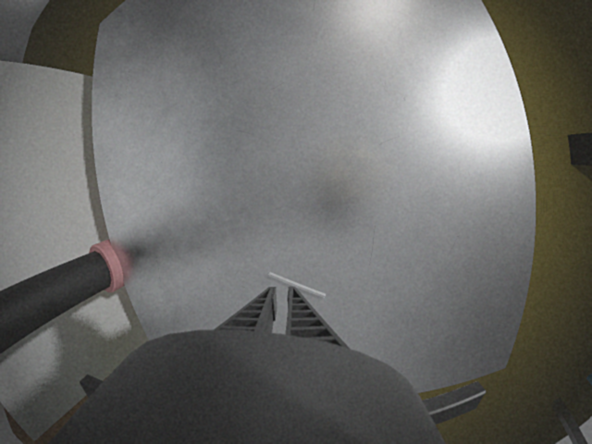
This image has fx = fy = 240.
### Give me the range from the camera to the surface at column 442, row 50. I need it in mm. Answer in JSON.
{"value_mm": 166}

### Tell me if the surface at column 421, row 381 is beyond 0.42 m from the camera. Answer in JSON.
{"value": false}

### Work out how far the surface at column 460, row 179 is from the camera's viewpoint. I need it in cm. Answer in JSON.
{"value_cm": 19.3}

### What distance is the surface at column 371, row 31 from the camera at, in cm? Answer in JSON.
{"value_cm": 17.9}

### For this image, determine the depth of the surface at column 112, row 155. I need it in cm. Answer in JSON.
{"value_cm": 27.6}

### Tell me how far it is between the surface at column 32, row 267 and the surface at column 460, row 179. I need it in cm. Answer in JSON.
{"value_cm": 70.3}

